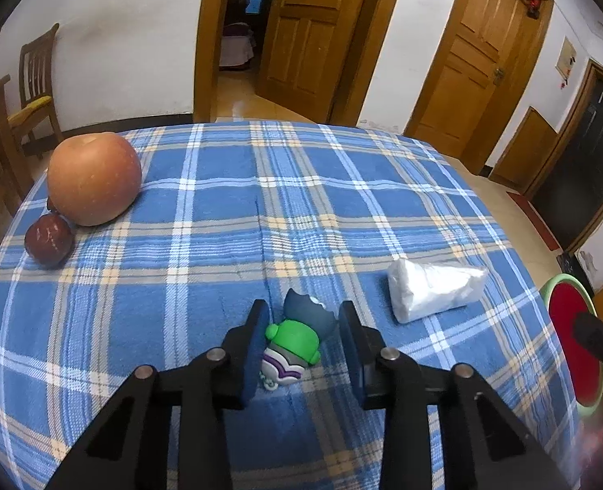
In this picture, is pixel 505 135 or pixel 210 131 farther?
pixel 505 135

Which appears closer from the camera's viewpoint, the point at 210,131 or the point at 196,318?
the point at 196,318

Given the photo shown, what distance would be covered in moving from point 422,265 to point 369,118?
151.8 cm

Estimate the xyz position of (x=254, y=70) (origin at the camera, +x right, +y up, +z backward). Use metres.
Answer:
(-0.608, 2.195, -2.544)

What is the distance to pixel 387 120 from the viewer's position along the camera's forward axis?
1.397 m

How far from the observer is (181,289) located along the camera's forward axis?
127 mm

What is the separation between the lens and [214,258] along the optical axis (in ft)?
0.475

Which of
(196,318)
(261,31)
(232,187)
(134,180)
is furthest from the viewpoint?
(261,31)

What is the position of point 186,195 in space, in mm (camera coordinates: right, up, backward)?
(-88, 37, -173)

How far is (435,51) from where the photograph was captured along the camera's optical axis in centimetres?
99.6

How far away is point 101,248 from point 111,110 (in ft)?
5.163

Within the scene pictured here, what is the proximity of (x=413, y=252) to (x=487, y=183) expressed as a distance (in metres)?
2.337

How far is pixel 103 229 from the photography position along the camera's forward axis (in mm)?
138

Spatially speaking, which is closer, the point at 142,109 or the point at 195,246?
the point at 195,246

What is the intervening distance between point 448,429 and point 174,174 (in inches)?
9.21

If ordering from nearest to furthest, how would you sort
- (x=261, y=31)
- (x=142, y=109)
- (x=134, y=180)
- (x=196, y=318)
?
1. (x=196, y=318)
2. (x=134, y=180)
3. (x=142, y=109)
4. (x=261, y=31)

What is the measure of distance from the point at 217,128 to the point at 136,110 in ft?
4.551

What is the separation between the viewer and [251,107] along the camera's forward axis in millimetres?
1699

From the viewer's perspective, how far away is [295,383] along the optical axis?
10.7 cm

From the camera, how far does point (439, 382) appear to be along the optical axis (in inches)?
2.57

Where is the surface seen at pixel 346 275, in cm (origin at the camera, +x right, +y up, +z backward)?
(2.8, -1.9, -15.4)

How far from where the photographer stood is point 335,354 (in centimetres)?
12.1

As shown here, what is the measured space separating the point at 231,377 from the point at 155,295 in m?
0.080
